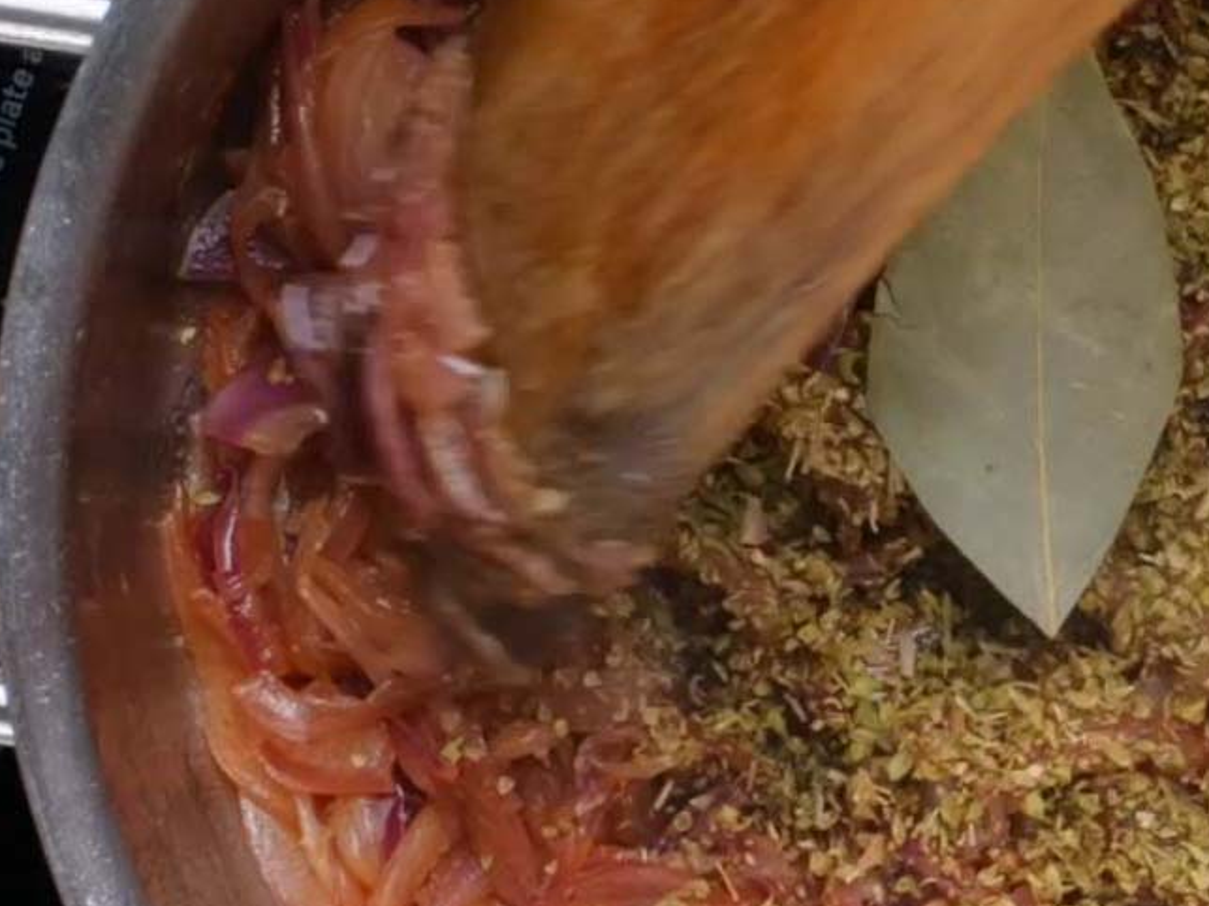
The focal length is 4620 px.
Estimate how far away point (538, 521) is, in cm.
52.2
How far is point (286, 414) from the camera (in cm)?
55.0
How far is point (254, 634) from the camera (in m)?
0.553
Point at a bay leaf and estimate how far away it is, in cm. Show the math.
Pixel: (1031, 350)
Edges: (1012, 604), (1076, 64)
Span in the image = sqrt((1076 - 1012)^2 + (604 - 64)^2) = 544 px
Actual span ≈ 6.6 cm
Depth = focal length * actual span / span in the image = 4620 * 6.6 / 544 = 56.1 cm
